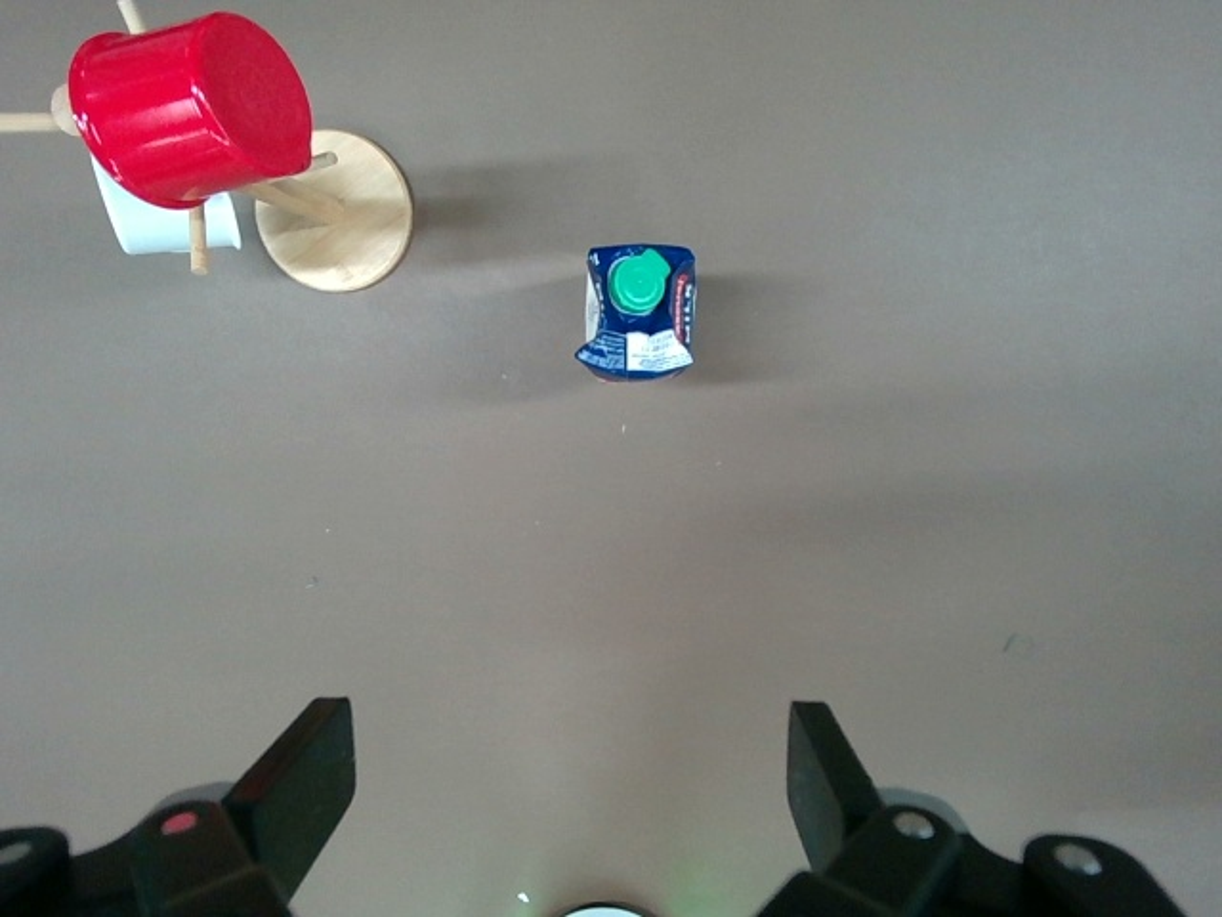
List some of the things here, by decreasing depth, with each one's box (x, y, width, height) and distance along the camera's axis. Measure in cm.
wooden mug holder: [0, 0, 414, 292], 59.2 cm
white mug: [92, 159, 149, 95], 43.9 cm
blue toothpaste tube: [575, 245, 122, 135], 42.0 cm
red mug: [69, 11, 242, 197], 30.2 cm

